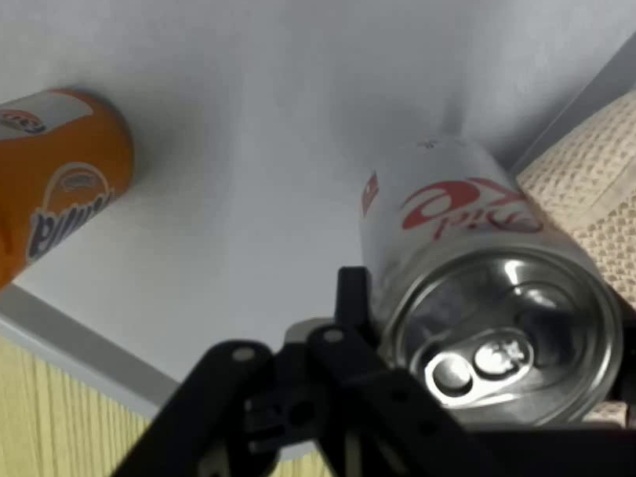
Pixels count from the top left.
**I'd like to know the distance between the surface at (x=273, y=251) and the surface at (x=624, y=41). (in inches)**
7.2

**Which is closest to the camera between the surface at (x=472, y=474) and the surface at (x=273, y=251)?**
surface at (x=472, y=474)

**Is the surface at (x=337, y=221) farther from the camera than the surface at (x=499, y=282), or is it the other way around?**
surface at (x=337, y=221)

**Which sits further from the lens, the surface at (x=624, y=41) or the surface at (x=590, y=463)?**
surface at (x=624, y=41)

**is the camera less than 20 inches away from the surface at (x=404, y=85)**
Yes.

